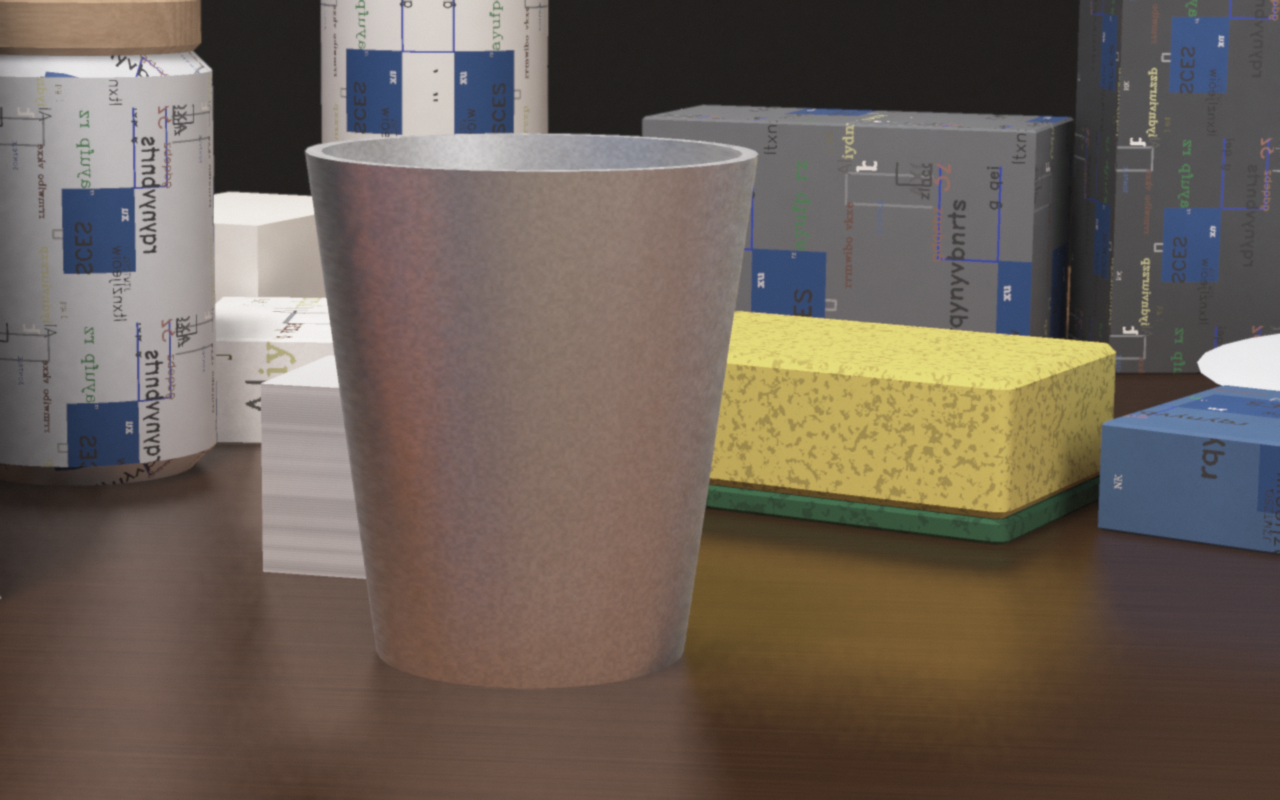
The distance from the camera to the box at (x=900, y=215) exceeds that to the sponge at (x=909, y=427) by 241mm.
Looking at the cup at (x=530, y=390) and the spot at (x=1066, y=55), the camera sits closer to the cup at (x=530, y=390).
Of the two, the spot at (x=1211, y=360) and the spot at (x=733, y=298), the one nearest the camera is the spot at (x=733, y=298).
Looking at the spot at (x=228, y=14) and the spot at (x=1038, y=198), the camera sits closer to the spot at (x=1038, y=198).
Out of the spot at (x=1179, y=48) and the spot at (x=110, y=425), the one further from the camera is the spot at (x=1179, y=48).
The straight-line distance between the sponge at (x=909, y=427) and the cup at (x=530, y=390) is 172mm.
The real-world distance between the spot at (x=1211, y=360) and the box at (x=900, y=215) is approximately 130mm.
